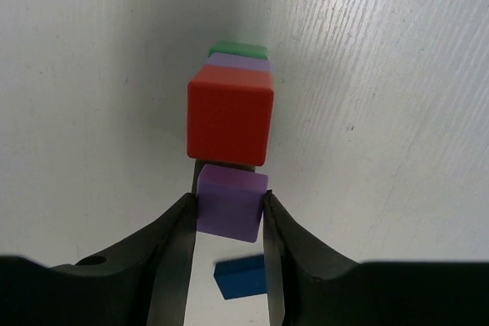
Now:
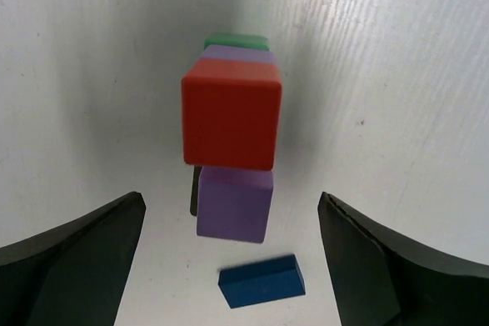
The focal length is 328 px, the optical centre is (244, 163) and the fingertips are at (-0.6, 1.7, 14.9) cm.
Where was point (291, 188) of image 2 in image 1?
[286, 187]
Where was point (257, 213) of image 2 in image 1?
[250, 214]
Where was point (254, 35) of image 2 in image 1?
[255, 44]
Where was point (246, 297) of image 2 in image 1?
[239, 289]
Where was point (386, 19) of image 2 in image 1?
[376, 34]
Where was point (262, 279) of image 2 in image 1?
[255, 273]
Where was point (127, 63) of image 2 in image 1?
[138, 65]
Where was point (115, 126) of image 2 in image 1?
[125, 122]
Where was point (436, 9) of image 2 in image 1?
[421, 27]
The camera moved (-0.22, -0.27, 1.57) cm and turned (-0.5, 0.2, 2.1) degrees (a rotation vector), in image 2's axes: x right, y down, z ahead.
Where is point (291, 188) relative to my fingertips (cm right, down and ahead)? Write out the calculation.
Match in image 1: (286, 187)
Lens distortion: small
Without the rotation = (286, 187) rotated by (0.5, -0.2, -2.1) degrees = (286, 183)
Shift in x = 286 - 291 = -5 px, too small to triangulate
Estimated depth ≈ 21.5 cm
Right of the camera = (x - centre x) · depth / focal length = (291 - 244) · 21.5 / 328 = 3.1 cm
Down from the camera = (y - centre y) · depth / focal length = (188 - 163) · 21.5 / 328 = 1.6 cm
Offset = (right, down, depth) - fingertips = (3.1, 1.6, 21.5) - (-0.6, 1.7, 14.9) = (3.7, -0.1, 6.6) cm
Is that point where the fingertips would close? no
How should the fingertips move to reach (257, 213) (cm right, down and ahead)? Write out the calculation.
Match in image 1: (250, 214)
Lens distortion: small
Without the rotation = (250, 214) rotated by (0.5, -0.2, -2.1) degrees = (251, 211)
Shift in x = 251 - 257 = -6 px, too small to triangulate
Estimated depth ≈ 13.6 cm
Right of the camera = (x - centre x) · depth / focal length = (257 - 244) · 13.6 / 328 = 0.5 cm
Down from the camera = (y - centre y) · depth / focal length = (213 - 163) · 13.6 / 328 = 2.1 cm
Offset = (right, down, depth) - fingertips = (0.5, 2.1, 13.6) - (-0.6, 1.7, 14.9) = (1.1, 0.4, -1.3) cm
Is that point where the fingertips would close? yes
